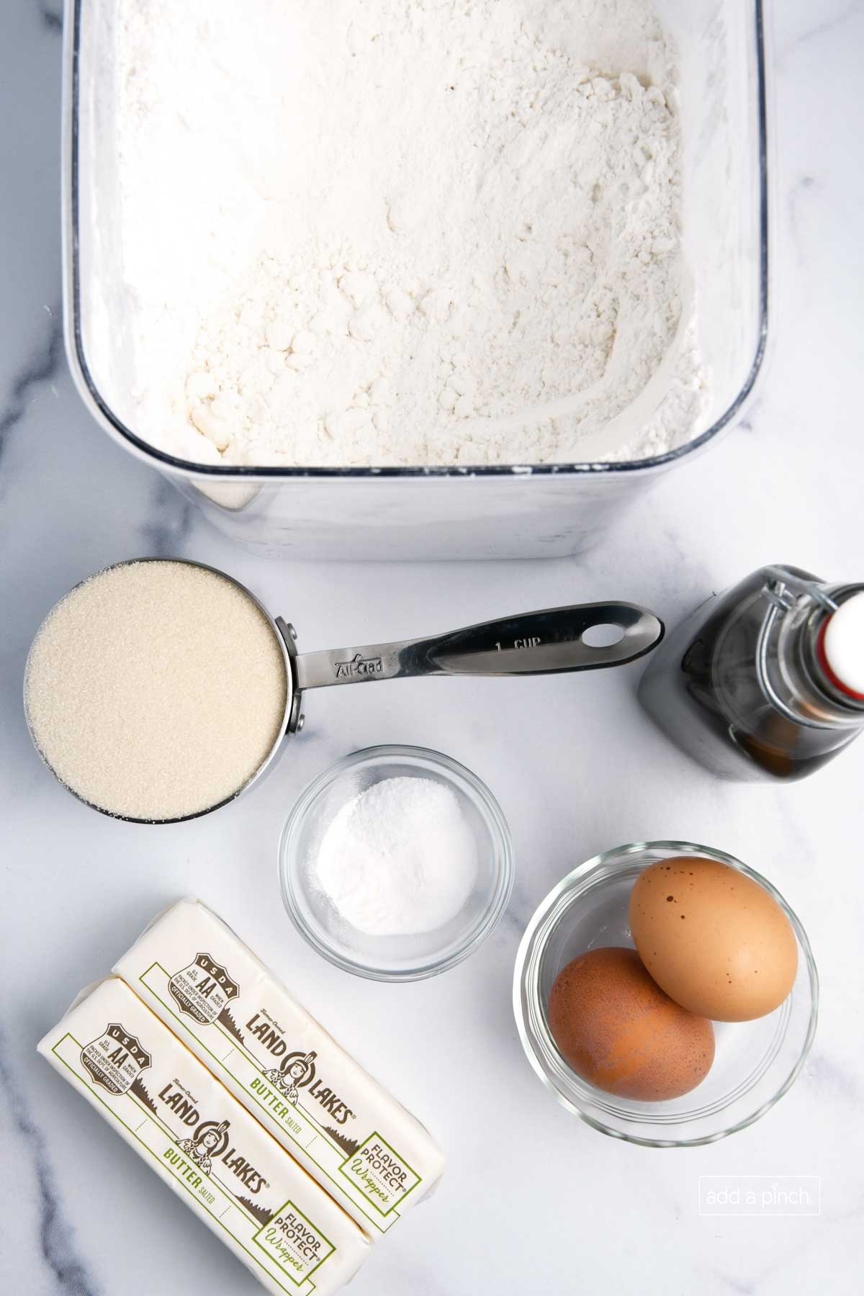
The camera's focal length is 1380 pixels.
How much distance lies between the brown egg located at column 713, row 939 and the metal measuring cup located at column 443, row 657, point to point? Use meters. Roughly 0.119 m
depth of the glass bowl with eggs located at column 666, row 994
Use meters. Roughly 0.423 m
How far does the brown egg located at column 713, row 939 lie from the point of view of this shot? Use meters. Roughly 0.403 m
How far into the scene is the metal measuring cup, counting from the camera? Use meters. Roughly 0.441 m
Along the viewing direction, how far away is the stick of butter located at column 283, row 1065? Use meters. Roughly 0.438 m
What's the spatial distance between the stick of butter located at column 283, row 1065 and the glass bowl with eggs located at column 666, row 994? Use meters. Roughly 0.123 m
